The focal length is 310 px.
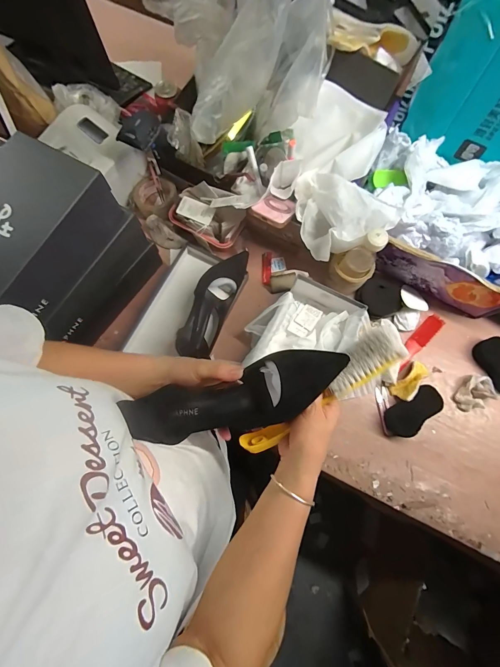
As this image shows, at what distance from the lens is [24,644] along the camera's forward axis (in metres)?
0.160

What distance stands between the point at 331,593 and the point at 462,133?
146.9 centimetres

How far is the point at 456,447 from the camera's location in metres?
0.643

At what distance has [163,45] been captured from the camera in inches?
34.76

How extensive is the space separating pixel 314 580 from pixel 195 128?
4.883 ft

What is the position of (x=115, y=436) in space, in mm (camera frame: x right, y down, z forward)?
(-120, 92, 275)

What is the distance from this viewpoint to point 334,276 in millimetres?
678

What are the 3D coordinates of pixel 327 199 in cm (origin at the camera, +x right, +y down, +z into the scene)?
(14.9, -25.6, 58.9)

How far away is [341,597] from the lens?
1131 millimetres

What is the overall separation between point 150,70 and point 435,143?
0.794 metres

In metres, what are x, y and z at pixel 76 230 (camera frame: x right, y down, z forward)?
(-0.268, -0.160, 0.477)

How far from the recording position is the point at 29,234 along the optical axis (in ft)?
1.436

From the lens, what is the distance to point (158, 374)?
0.403m

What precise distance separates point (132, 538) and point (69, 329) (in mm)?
439

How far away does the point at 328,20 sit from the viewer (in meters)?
0.571

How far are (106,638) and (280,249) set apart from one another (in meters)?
0.681

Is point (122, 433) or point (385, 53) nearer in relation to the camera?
point (122, 433)

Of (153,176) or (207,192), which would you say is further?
(153,176)

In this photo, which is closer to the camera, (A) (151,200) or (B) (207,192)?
(B) (207,192)

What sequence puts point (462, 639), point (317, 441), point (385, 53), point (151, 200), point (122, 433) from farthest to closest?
1. point (462, 639)
2. point (151, 200)
3. point (385, 53)
4. point (317, 441)
5. point (122, 433)

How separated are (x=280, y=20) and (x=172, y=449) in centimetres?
71.1

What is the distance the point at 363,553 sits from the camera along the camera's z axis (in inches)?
43.41

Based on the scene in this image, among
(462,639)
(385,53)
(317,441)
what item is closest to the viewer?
(317,441)
